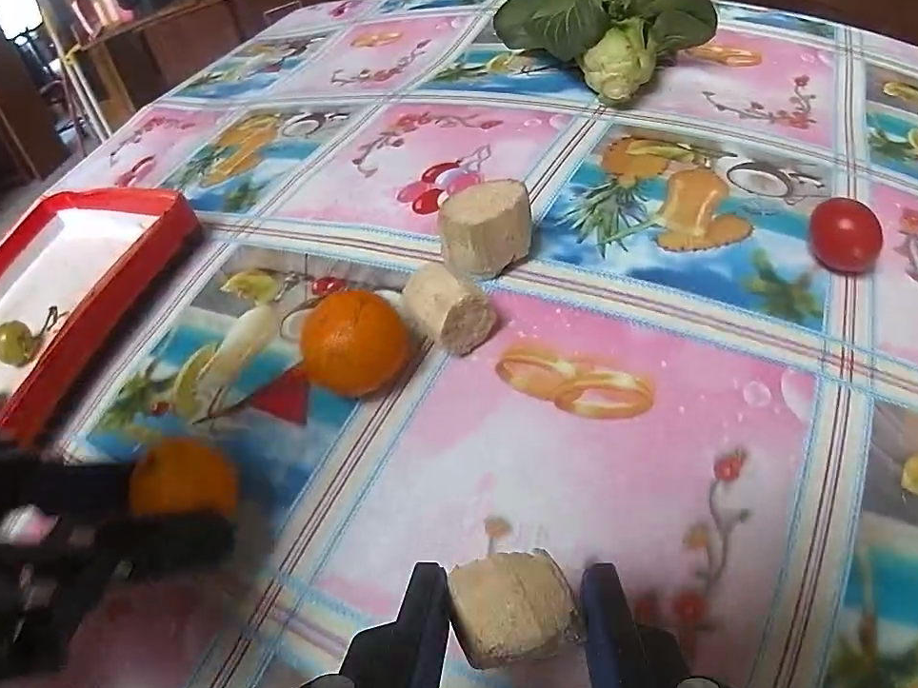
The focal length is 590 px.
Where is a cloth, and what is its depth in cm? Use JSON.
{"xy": [704, 441], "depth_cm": 17.0}
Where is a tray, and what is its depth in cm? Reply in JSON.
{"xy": [132, 269], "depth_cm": 23.0}
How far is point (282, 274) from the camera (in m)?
0.242
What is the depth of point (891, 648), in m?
0.126
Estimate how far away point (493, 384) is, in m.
0.192
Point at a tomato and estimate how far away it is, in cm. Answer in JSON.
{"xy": [847, 233], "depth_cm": 18.7}
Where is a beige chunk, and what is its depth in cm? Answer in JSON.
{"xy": [513, 617], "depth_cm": 9.9}
